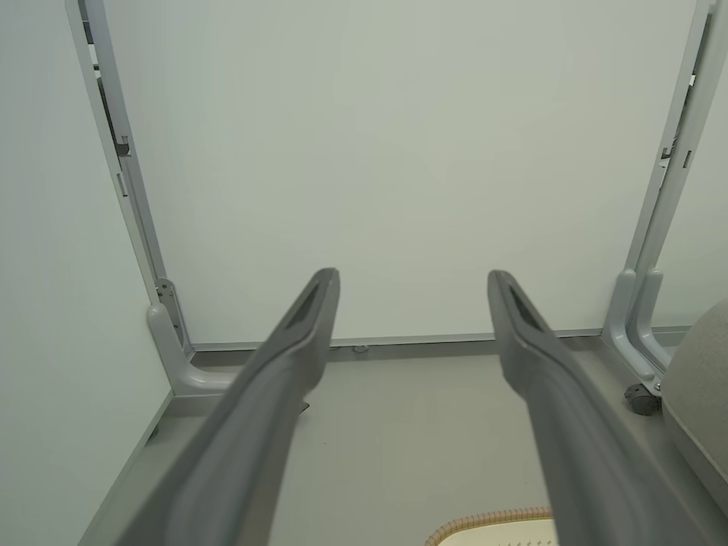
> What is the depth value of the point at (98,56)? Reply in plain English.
Somewhere near 57.1 cm.
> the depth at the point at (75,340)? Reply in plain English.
Around 48.3 cm.
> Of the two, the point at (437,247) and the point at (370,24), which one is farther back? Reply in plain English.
My answer is the point at (437,247).
